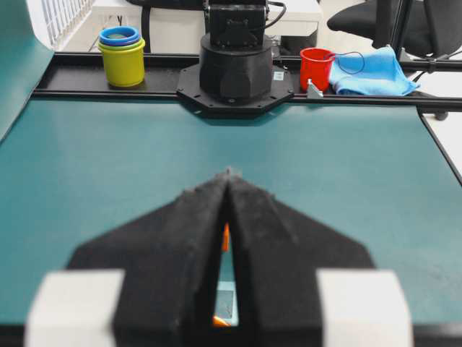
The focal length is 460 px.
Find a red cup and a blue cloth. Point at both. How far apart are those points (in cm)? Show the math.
Red cup: at (317, 66), depth ≈ 77.6 cm
Blue cloth: at (372, 71), depth ≈ 84.1 cm
Difference in the image plane ≈ 11.5 cm
Depth difference = 84.1 − 77.6 = 6.5 cm
Total distance = √(difference in the image plane² + depth difference²) = √(11.5² + 6.5²) = 13.2 cm
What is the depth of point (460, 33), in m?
1.713
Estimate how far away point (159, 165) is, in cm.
61.5
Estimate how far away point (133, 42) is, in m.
0.766
